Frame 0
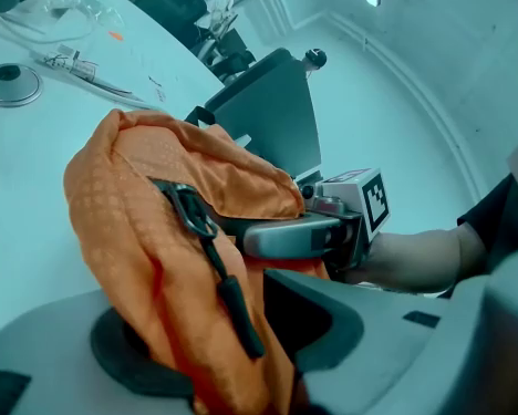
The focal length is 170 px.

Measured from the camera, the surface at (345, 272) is twenty centimetres away.
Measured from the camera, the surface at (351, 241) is eighteen centimetres away.
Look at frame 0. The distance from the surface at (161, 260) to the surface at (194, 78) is fifty-eight centimetres.
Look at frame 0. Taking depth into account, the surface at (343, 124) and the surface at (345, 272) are two hundred twenty-one centimetres apart.
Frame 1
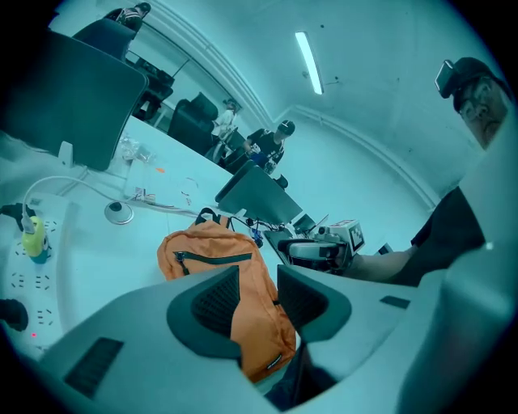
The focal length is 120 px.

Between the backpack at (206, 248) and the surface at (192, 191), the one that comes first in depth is the backpack at (206, 248).
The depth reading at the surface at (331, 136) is two hundred eleven centimetres.
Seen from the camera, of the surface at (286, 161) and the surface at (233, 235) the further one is the surface at (286, 161).
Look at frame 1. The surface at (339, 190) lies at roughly one hundred eighty-eight centimetres from the camera.
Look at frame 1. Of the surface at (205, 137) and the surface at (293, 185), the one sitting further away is the surface at (293, 185).
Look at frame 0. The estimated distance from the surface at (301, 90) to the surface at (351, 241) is thirty-four centimetres.
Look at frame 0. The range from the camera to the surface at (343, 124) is one hundred eighty-six centimetres.
